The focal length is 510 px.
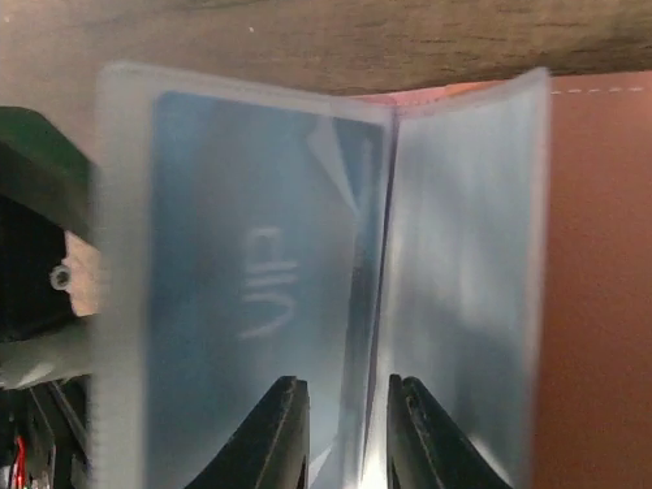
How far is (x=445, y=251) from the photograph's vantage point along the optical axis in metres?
0.106

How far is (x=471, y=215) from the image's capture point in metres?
0.101

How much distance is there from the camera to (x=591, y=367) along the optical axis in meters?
0.086

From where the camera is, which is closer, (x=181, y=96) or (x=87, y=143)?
(x=181, y=96)

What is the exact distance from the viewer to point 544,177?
0.293ft

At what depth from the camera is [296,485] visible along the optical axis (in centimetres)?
8.8

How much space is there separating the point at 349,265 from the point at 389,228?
0.013 m

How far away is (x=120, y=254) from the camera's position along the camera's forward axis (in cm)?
9.4

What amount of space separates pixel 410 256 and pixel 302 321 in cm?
2.8

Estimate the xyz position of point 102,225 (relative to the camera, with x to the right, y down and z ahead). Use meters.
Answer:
(-0.041, -0.003, 0.093)

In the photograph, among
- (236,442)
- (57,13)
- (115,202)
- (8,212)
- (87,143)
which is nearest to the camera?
(236,442)

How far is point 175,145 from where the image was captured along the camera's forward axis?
9.4cm

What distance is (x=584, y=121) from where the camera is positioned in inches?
3.38

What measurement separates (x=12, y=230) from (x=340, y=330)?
0.078 meters

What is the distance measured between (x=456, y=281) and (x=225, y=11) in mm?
131

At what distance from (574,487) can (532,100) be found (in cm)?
6.9

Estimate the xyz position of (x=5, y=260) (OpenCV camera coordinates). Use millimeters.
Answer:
(-71, 4, 115)

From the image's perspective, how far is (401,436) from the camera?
0.080 m

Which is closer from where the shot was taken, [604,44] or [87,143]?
[604,44]

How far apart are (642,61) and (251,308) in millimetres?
84

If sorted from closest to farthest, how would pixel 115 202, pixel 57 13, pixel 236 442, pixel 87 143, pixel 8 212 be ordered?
pixel 236 442 → pixel 115 202 → pixel 8 212 → pixel 87 143 → pixel 57 13

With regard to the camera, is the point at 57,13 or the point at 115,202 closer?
the point at 115,202

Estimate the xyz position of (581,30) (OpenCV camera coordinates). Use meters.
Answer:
(0.045, -0.038, 0.086)
